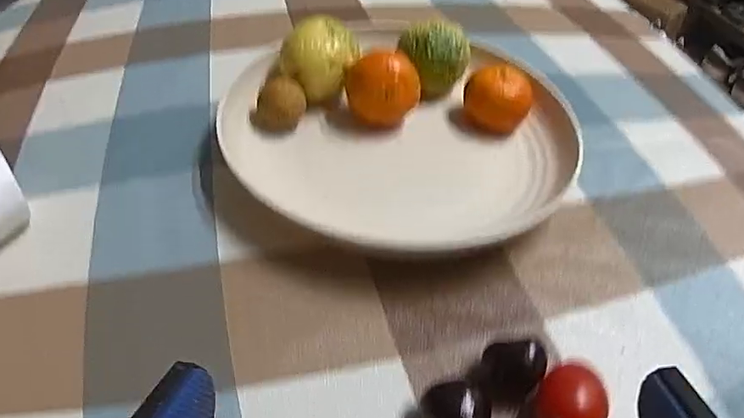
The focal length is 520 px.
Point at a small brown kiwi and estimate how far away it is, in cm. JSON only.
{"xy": [280, 103], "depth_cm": 26.8}
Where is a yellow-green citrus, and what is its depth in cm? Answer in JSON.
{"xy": [319, 57], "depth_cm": 27.5}
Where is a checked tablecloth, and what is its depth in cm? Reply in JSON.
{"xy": [305, 314], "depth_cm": 21.0}
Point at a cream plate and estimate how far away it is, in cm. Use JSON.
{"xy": [397, 194], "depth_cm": 26.1}
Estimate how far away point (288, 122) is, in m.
0.274
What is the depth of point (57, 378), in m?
0.167
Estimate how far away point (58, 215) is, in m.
0.223
